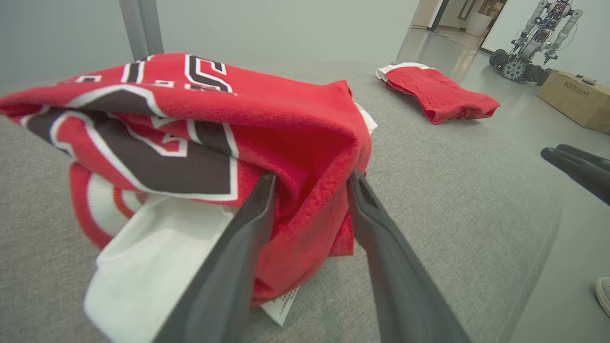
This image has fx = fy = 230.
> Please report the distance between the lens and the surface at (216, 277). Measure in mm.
61
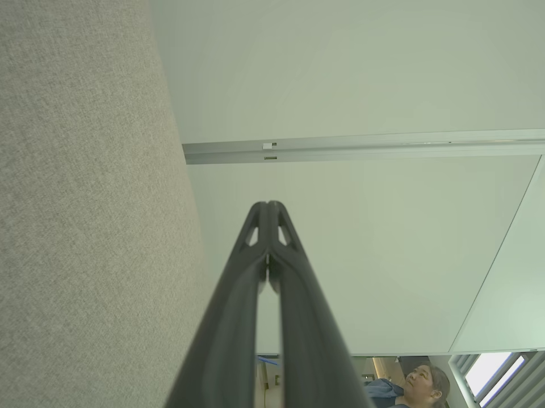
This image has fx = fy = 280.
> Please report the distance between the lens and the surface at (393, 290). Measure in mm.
953
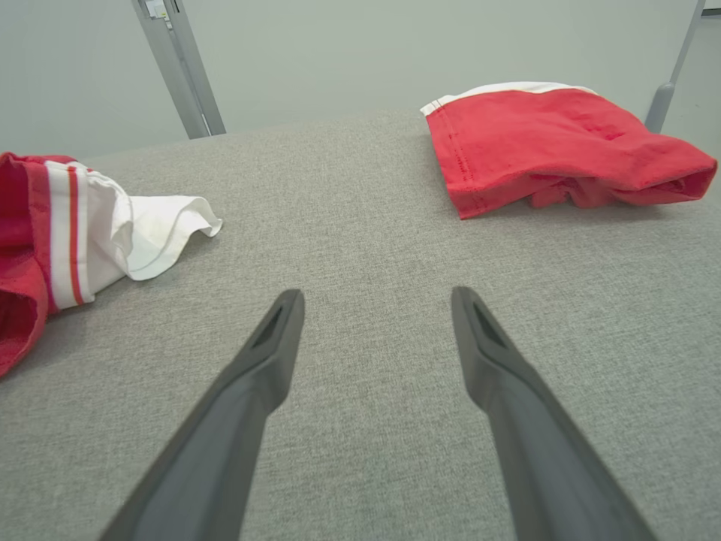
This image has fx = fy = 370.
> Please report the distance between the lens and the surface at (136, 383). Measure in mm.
181
